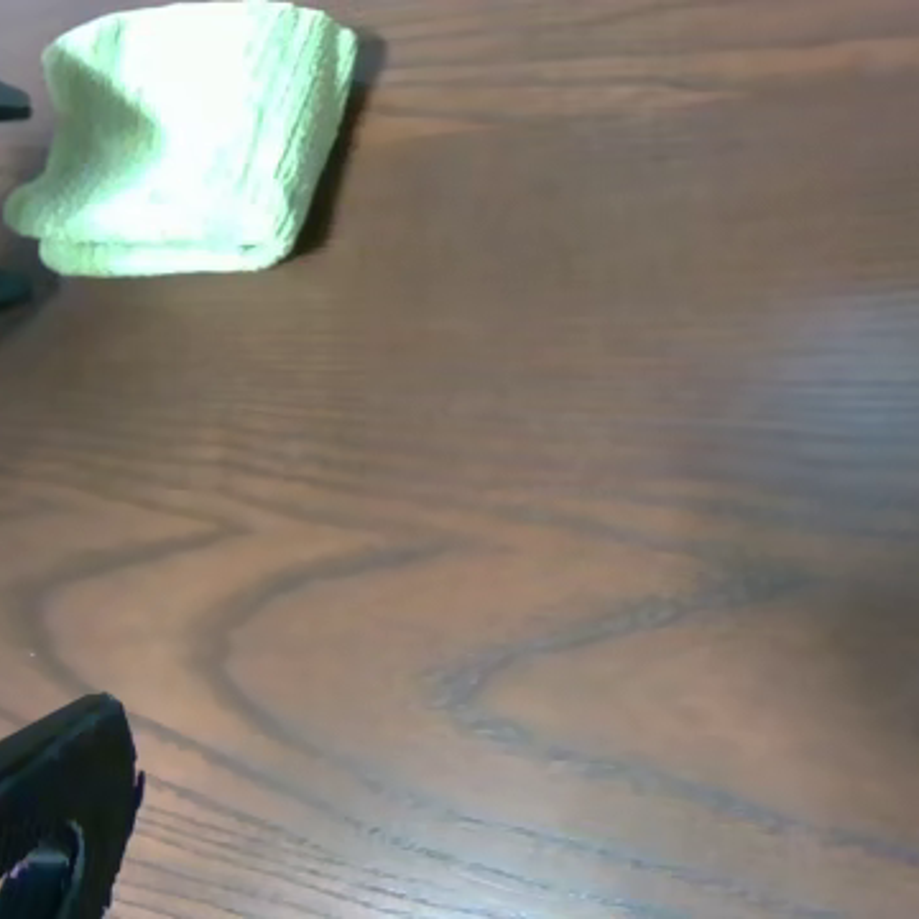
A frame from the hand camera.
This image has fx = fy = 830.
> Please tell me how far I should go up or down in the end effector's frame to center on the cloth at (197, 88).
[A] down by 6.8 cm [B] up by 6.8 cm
[B]
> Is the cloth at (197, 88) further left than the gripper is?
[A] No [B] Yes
[B]
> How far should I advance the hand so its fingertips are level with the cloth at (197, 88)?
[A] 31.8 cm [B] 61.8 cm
[A]
